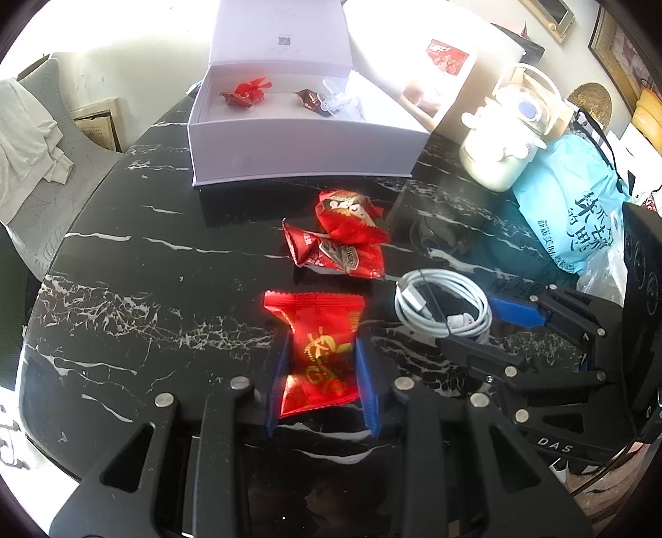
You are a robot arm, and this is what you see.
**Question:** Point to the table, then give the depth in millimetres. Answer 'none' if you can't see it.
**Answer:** x=123, y=257, 145 mm

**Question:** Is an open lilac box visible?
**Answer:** yes

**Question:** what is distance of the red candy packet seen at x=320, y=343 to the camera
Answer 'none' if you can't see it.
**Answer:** 112 mm

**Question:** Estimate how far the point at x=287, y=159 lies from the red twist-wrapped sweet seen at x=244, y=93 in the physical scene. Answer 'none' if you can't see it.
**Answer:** 176 mm

